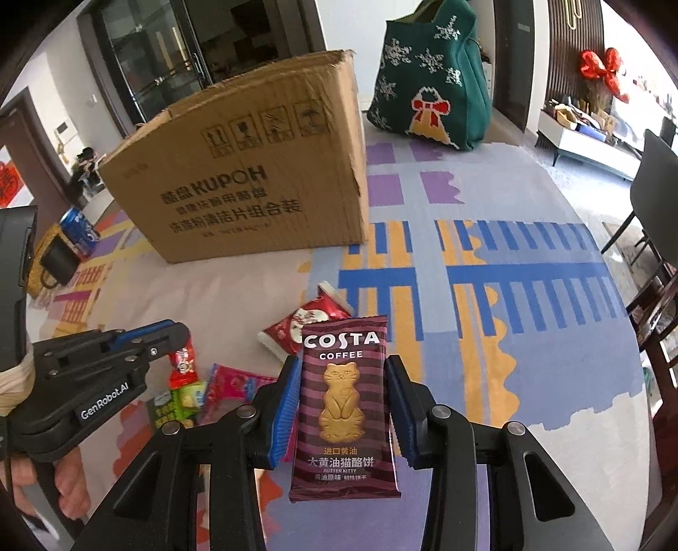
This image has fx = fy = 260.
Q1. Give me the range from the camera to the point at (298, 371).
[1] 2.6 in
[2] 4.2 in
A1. [2] 4.2 in

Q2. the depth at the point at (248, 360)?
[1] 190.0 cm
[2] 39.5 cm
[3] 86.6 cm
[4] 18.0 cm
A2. [4] 18.0 cm

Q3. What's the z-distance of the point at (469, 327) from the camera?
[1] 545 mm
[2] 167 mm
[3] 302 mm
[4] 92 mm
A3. [2] 167 mm

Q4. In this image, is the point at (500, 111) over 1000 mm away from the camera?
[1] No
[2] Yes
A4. [2] Yes

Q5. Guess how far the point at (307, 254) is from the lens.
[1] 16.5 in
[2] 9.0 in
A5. [2] 9.0 in

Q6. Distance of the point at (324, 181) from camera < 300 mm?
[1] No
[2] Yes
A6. [2] Yes

